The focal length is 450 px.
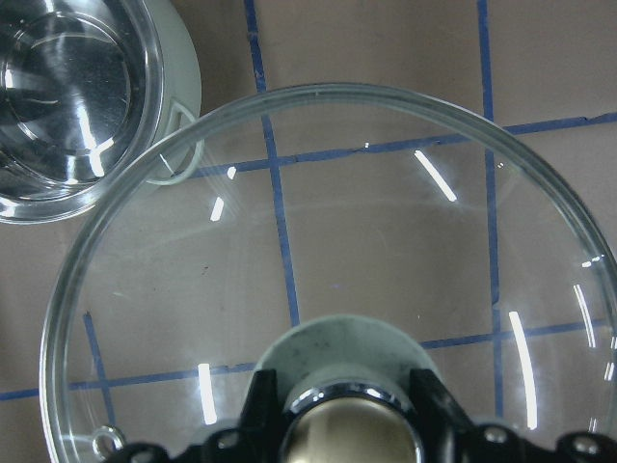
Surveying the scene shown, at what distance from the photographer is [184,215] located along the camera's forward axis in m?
0.49

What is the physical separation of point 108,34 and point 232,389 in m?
0.40

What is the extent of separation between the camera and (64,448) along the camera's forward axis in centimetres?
18.4

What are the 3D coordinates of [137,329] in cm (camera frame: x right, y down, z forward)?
(-20.7, 11.8, 52.0)

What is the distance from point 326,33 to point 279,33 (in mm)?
49

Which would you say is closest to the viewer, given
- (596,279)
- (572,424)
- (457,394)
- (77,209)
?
(596,279)

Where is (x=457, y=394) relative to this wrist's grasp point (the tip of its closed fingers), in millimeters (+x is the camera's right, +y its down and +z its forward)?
(159, 136, 369)

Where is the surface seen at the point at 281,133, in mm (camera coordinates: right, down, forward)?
(-36, -103, 482)

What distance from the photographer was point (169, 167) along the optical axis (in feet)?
0.62

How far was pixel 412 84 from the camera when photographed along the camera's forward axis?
0.47 metres

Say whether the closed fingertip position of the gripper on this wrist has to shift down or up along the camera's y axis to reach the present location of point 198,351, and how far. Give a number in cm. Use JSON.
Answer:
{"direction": "down", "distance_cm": 8.5}

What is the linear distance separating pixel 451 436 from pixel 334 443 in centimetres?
3.1

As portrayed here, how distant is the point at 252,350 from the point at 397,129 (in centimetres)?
30.1

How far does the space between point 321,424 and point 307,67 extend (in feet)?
1.36

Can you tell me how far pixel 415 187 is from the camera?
0.49 metres

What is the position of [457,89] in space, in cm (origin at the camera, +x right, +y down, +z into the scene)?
(15.2, -14.8, 47.5)

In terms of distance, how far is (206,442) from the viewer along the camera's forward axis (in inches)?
4.40

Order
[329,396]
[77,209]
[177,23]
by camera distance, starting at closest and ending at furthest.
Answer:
1. [329,396]
2. [77,209]
3. [177,23]

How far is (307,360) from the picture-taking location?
14.4 cm

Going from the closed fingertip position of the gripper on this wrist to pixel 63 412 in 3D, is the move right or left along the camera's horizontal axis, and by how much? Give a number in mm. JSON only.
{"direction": "left", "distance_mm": 116}

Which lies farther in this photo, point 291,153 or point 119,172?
point 291,153

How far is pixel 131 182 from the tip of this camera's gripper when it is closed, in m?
0.12

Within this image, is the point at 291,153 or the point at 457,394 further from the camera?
the point at 457,394

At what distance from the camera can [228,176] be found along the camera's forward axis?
489mm

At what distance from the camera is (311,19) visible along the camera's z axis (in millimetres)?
460

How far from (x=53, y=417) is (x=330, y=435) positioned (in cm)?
13.1

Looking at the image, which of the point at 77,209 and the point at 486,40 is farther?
the point at 486,40
